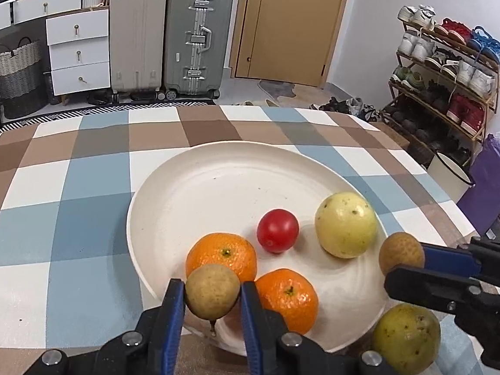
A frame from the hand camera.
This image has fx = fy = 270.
(1) For a two-finger grasp, how wide is the red tomato?
Solution: Roughly 2.9 centimeters
(2) Measure how far the green-yellow fruit seen at (346, 220) and the small brown fruit seen at (401, 247) are from each other.
Solution: Roughly 5.1 centimeters
